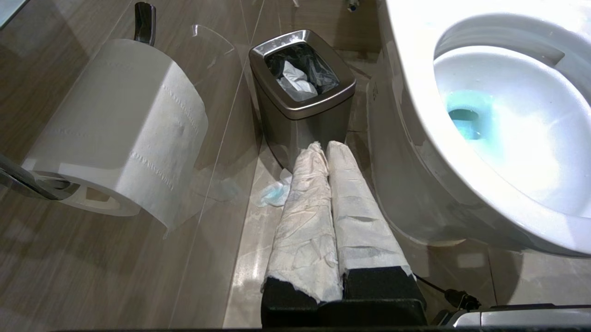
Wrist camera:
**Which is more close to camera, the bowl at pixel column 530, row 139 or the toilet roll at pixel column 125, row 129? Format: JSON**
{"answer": "toilet roll"}

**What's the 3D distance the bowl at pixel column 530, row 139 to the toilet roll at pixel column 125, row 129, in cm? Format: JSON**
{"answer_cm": 66.8}

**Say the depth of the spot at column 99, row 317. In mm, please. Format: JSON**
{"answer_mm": 310}

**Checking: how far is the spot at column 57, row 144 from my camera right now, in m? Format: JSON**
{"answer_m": 0.174}

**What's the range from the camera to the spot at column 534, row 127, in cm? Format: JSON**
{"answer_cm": 56.8}

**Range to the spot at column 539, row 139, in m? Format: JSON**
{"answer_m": 0.552}

